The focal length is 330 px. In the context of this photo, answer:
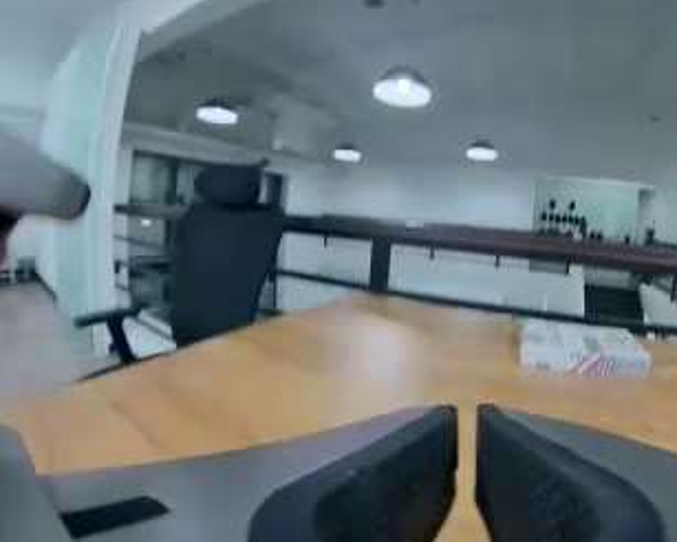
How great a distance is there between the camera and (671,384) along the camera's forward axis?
0.404m

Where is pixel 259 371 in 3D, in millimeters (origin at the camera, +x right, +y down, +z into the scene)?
(-141, 171, 600)

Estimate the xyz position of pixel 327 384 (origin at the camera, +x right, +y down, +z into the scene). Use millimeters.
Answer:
(-23, 184, 556)

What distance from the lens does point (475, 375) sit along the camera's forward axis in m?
0.561

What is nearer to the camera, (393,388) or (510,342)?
(393,388)

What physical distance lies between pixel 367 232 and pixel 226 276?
0.545 metres

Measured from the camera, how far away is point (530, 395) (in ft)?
1.547

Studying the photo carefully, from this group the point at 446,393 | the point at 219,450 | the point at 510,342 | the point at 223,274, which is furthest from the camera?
the point at 223,274

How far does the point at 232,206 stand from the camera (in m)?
1.350

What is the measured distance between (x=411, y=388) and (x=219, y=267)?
984mm

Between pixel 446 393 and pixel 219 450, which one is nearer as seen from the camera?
pixel 219 450

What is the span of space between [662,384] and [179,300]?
1.559 metres

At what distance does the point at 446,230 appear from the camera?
109.2 centimetres

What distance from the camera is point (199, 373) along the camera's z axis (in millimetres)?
578

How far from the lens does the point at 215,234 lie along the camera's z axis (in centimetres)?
135.6

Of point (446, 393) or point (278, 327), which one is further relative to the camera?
point (278, 327)

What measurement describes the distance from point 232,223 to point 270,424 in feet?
3.290

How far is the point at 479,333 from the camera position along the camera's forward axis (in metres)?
0.764

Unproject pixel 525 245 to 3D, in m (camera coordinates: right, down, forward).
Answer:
(0.563, -0.073, 0.907)

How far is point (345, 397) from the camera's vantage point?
515 millimetres

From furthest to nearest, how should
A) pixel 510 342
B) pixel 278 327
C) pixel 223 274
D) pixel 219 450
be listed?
pixel 223 274, pixel 278 327, pixel 510 342, pixel 219 450

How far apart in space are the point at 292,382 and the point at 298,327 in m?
0.257

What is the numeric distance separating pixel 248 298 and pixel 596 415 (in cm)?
111.2
